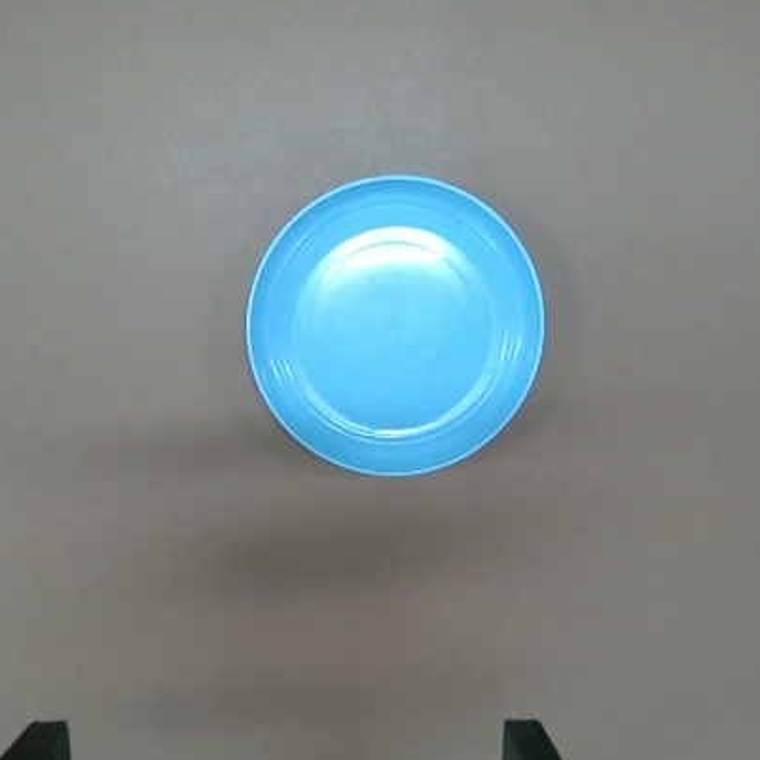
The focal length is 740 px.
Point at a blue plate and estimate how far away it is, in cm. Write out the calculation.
Pixel: (395, 319)
Endpoints: (395, 177), (395, 474)
Size in the image = 474 - 177 = 297 px
Physical size ≈ 19.7 cm
Distance = focal length · physical size / size in the image = 740 · 19.7 / 297 = 49.1 cm
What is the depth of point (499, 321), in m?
0.501
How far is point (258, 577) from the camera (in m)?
0.554
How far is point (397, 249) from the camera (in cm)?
49.4
